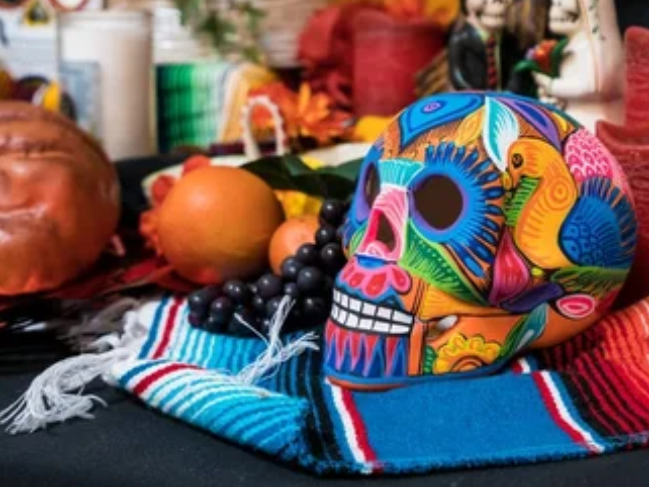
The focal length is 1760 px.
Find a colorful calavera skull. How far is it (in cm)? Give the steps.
Location: (474, 239)
Opposite edges: (324, 364), (595, 138)
Size in pixels = sqrt((595 - 324)^2 + (364 - 138)^2) = 353 px
Real size: about 19.2 cm
Distance = focal length * real size / size in pixels = 1760 * 19.2 / 353 = 95.7 cm
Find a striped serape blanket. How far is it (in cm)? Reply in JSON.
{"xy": [455, 419], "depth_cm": 90.5}
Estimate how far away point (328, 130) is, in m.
1.393
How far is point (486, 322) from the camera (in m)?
0.957
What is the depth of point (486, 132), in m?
0.955
